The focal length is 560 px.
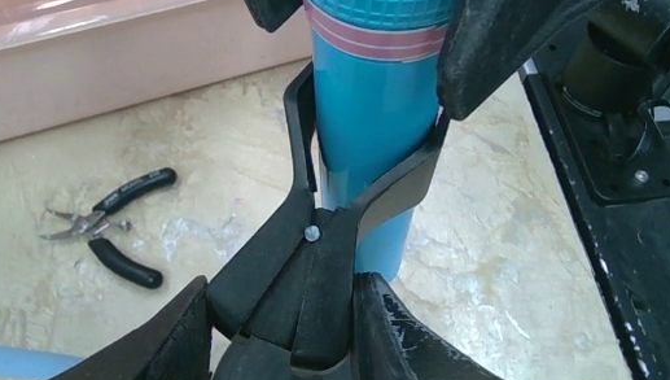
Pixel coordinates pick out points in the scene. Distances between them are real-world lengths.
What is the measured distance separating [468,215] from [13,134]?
0.339m

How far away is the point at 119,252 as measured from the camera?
1.190 feet

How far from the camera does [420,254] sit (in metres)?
0.383

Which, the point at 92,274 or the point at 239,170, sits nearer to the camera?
the point at 92,274

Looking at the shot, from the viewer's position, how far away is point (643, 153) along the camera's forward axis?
1.391 feet

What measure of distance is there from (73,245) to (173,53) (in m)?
0.150

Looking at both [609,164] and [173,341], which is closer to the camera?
[173,341]

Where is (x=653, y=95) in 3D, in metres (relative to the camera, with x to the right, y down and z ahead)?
(0.238, -0.071, 0.420)

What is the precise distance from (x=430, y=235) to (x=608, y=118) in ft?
0.561

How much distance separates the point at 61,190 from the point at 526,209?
33.6cm

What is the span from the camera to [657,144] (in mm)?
429

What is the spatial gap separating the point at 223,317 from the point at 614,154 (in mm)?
379

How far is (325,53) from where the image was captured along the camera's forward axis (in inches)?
4.66

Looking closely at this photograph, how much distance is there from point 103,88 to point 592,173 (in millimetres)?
364

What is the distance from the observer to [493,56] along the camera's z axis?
95 millimetres

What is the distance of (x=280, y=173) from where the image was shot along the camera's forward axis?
0.412 metres

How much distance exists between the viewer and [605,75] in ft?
1.327

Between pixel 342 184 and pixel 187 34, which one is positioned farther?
pixel 187 34

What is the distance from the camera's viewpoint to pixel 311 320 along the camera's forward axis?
0.126 m

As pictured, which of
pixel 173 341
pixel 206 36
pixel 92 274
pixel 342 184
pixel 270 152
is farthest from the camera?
pixel 270 152

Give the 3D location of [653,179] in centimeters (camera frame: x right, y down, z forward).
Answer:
(23.4, -0.8, 41.4)

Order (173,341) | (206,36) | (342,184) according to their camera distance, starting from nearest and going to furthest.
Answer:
(173,341) → (342,184) → (206,36)

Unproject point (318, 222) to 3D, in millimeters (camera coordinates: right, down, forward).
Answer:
(-4, 8, 136)
